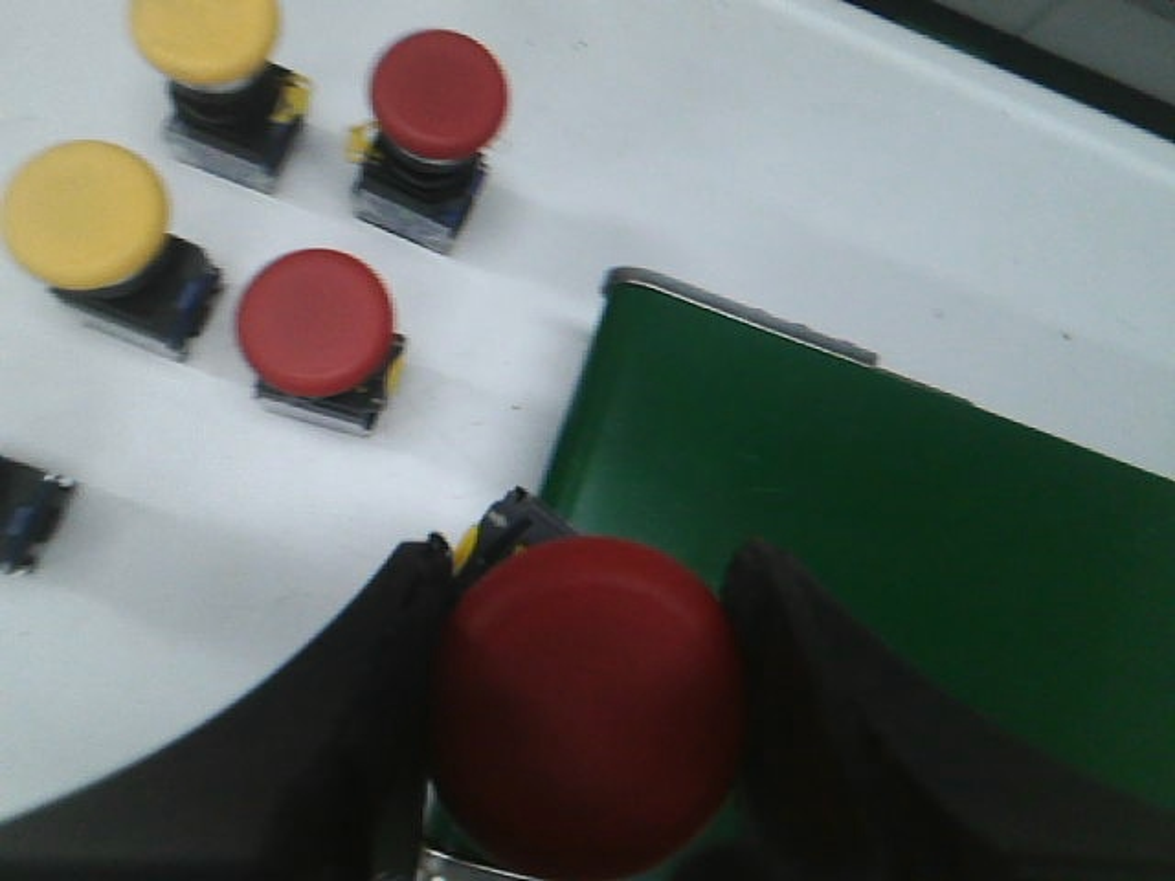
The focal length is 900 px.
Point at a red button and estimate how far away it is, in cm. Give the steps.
Location: (316, 311)
Edges: (237, 323), (391, 323)
Size in pixels = 391 - 237 = 154 px
Physical size: about 3.7 cm
Depth = focal length * physical size / size in pixels = 900 * 3.7 / 154 = 21.6 cm
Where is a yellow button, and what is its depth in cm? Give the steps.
Location: (87, 200)
Edges: (85, 142), (85, 289)
Size in pixels = 289 - 142 = 147 px
Physical size: about 3.7 cm
Depth = focal length * physical size / size in pixels = 900 * 3.7 / 147 = 22.7 cm
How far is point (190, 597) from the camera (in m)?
0.278
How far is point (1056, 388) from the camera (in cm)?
36.0
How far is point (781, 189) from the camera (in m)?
0.353
